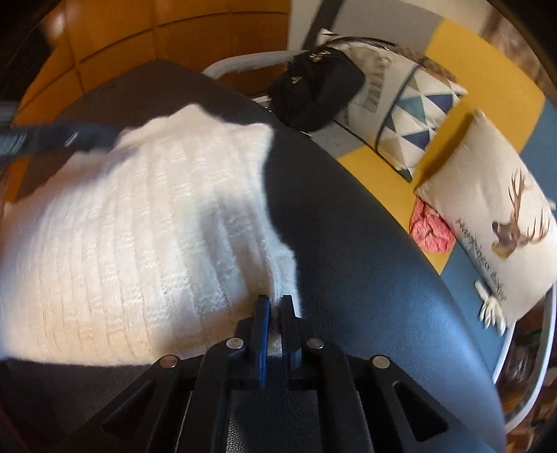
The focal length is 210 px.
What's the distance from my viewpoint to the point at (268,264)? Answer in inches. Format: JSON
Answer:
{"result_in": 6.5}
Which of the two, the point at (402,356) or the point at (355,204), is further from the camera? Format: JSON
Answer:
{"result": "point at (355,204)"}
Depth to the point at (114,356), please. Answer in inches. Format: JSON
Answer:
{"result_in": 4.6}
